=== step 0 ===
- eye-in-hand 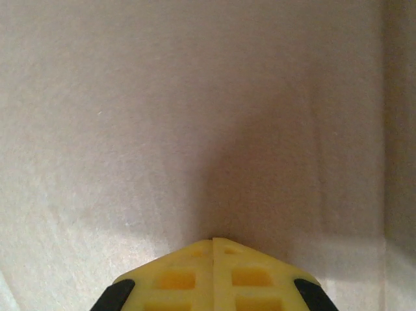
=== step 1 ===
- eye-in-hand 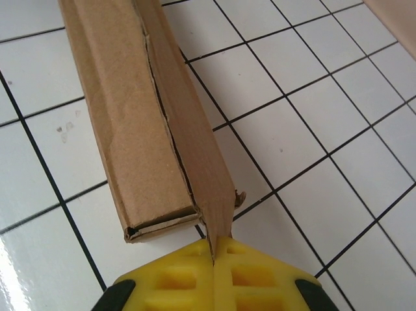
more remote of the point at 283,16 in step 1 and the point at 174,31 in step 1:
The point at 283,16 in step 1.
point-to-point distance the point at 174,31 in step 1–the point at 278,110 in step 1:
178 millimetres.
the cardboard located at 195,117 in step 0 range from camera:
82 millimetres.
